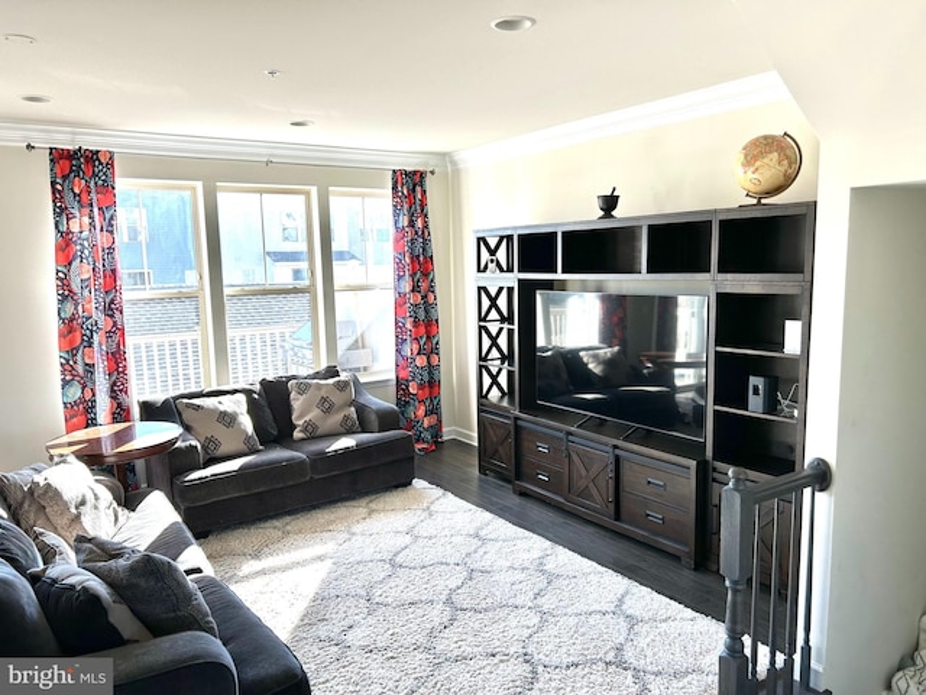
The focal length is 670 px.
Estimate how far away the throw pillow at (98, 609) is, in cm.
185.3
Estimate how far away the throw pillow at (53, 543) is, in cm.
242.2
